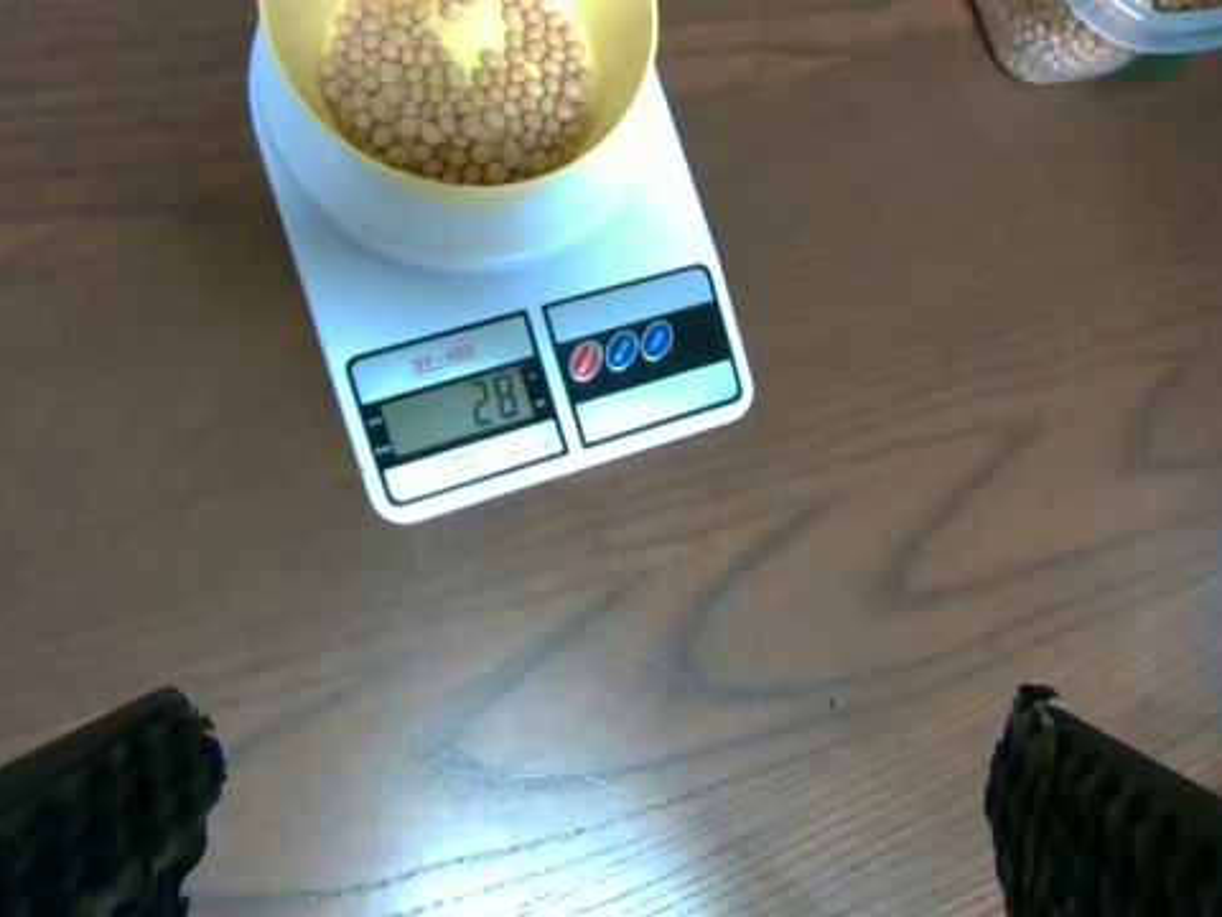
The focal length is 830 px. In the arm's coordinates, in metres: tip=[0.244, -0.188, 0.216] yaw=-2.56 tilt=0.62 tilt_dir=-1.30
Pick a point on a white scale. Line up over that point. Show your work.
White scale: at (518, 373)
Spot straight below the gripper: (482, 624)
Offset right in the image ≈ 0.010 m
Offset up in the image ≈ 0.093 m
Image right, in the arm's axes = (cos(yaw), sin(yaw)) = (cos(-2.56), sin(-2.56)) = (-0.836, -0.549)
Image up, in the arm's axes = (-sin(yaw), cos(yaw)) = (0.549, -0.836)
Move = offset right × image right + offset up × image up = 0.010 × (-0.836, -0.549) + 0.093 × (0.549, -0.836) = (0.043, -0.083) m
Goal = tip + move = (0.244, -0.188) + (0.043, -0.083) = (0.287, -0.271) m
Distance to move = √(0.043² + (-0.083)²) = 0.093 m
Lined up before the move (within 0.02 m)? 0.093 ≥ 0.02, so no
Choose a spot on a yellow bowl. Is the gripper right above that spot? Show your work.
Yellow bowl: at (625, 42)
Spot straight below the gripper: (482, 624)
Offset right in the image ≈ 0.037 m
Offset up in the image ≈ 0.197 m
Image right, in the arm's axes = (cos(yaw), sin(yaw)) = (cos(-2.56), sin(-2.56)) = (-0.836, -0.549)
Image up, in the arm's axes = (-sin(yaw), cos(yaw)) = (0.549, -0.836)
Move = offset right × image right + offset up × image up = 0.037 × (-0.836, -0.549) + 0.197 × (0.549, -0.836) = (0.077, -0.185) m
Goal = tip + move = (0.244, -0.188) + (0.077, -0.185) = (0.321, -0.373) m
Distance to move = √(0.077² + (-0.185)²) = 0.200 m
Lined up (within 0.02 m)? 0.200 ≥ 0.02, so no
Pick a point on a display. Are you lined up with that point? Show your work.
Display: at (479, 406)
Spot straight below the gripper: (482, 624)
Offset right in the image ≈ -0.004 m
Offset up in the image ≈ 0.080 m
Image right, in the arm's axes = (cos(yaw), sin(yaw)) = (cos(-2.56), sin(-2.56)) = (-0.836, -0.549)
Image up, in the arm's axes = (-sin(yaw), cos(yaw)) = (0.549, -0.836)
Move = offset right × image right + offset up × image up = -0.004 × (-0.836, -0.549) + 0.080 × (0.549, -0.836) = (0.047, -0.065) m
Goal = tip + move = (0.244, -0.188) + (0.047, -0.065) = (0.291, -0.253) m
Distance to move = √(0.047² + (-0.065)²) = 0.080 m
Lined up (within 0.02 m)? 0.080 ≥ 0.02, so no
